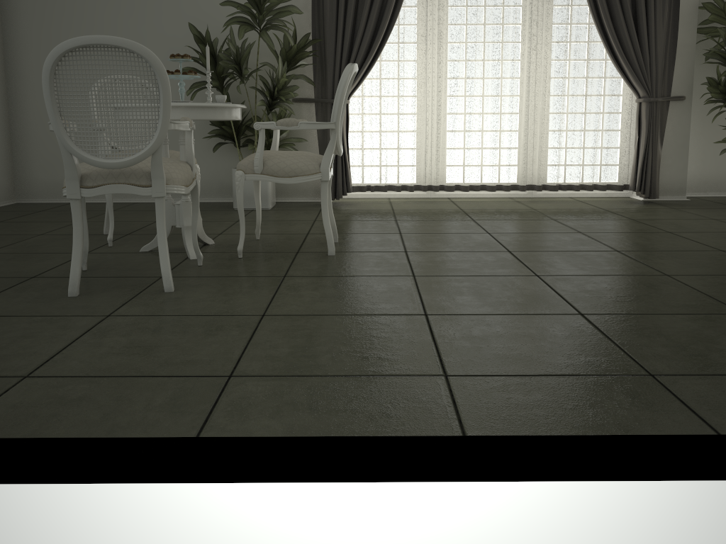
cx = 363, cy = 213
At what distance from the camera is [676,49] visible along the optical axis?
5.57 metres

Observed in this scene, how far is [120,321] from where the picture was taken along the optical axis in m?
2.29

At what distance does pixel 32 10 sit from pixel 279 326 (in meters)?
5.01

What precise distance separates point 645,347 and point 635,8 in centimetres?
450

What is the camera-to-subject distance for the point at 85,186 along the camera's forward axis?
262 centimetres

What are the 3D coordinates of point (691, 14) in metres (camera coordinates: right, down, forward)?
(3.01, -1.82, 5.73)

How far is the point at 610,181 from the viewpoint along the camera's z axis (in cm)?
592

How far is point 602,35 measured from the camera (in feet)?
18.1

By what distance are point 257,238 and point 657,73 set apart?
391 centimetres

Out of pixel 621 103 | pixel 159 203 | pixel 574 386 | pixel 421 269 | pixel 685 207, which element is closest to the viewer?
pixel 574 386

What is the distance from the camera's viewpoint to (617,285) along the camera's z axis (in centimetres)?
279

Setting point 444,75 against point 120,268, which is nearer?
point 120,268

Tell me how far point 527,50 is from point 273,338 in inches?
175

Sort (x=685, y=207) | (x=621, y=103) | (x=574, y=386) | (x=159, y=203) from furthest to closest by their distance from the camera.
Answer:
(x=621, y=103)
(x=685, y=207)
(x=159, y=203)
(x=574, y=386)

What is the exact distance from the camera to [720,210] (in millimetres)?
5196

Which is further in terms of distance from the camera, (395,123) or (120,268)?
(395,123)

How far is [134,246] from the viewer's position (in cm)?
376

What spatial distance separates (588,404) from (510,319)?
72cm

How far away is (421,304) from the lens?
98.6 inches

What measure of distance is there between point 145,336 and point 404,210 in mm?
3408

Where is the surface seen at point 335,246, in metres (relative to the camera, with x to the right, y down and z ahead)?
(-0.16, 0.20, 3.73)

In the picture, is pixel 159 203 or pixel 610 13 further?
pixel 610 13

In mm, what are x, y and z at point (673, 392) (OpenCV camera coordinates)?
(826, 478, 1663)
